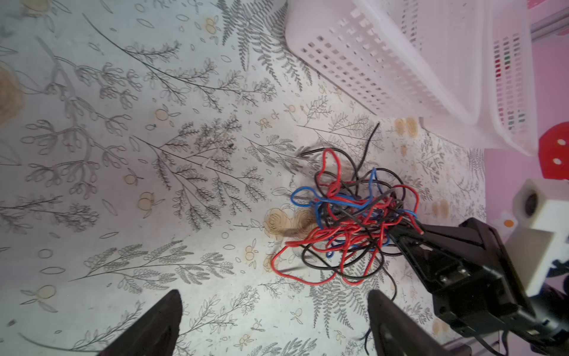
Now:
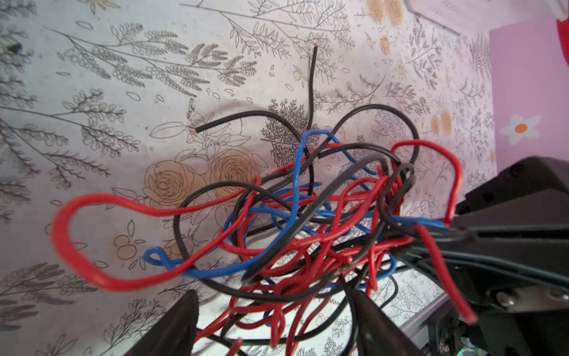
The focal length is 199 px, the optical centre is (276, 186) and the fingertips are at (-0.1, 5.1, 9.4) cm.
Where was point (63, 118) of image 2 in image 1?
[240, 179]
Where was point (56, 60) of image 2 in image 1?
[243, 152]
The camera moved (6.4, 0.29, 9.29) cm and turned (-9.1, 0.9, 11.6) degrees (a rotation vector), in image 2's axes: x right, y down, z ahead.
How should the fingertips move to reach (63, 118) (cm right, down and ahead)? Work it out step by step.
In image 1: (240, 179)
Lens distortion: small
Without the rotation = (240, 179) rotated by (9.1, -0.9, -11.6) degrees = (232, 155)
Shift in x = 232 - 63 = 169 px
Pixels from centre = 232 - 276 = -44 px
Depth = (focal length * move right - pixels from centre * move ahead) / shift = (199 * 6.4 - (-44) * 9.29) / 169 = (1273.6 - (-408.76)) / 169 = 1682.36 / 169 = 10.0 cm
Right of the camera: about -10.7 cm
Down from the camera: about -3.2 cm
Offset = (right, down, depth) - fingertips = (-10.7, -3.2, 10.0) - (-0.1, 5.1, 9.4) = (-10.6, -8.3, 0.6) cm
Between the fingers? no
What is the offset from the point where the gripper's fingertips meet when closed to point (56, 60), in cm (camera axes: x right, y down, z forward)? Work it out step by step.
In image 1: (243, 152)
Lens distortion: small
Without the rotation = (243, 152) rotated by (9.1, -0.9, -11.6) degrees = (229, 126)
Shift in x = 229 - 56 = 173 px
Pixels from centre = 229 - 276 = -47 px
Depth = (focal length * move right - pixels from centre * move ahead) / shift = (199 * 6.4 - (-47) * 9.29) / 173 = (1273.6 - (-436.63)) / 173 = 1710.23 / 173 = 9.9 cm
Right of the camera: about -10.9 cm
Down from the camera: about -5.9 cm
Offset = (right, down, depth) - fingertips = (-10.9, -5.9, 9.9) - (-0.1, 5.1, 9.4) = (-10.8, -11.0, 0.5) cm
Between the fingers? no
